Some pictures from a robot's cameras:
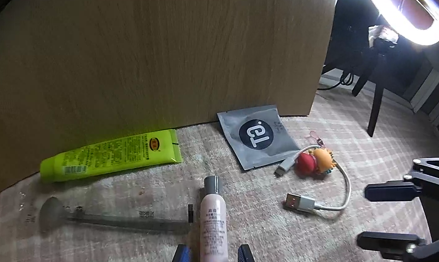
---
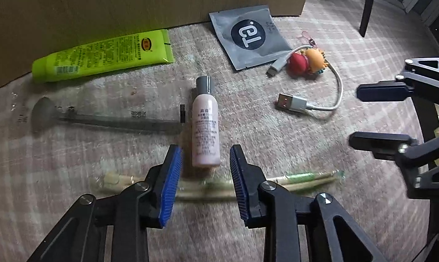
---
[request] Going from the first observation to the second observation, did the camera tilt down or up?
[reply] down
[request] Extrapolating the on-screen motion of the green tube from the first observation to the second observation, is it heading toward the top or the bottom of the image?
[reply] the top
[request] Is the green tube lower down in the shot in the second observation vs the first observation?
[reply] no
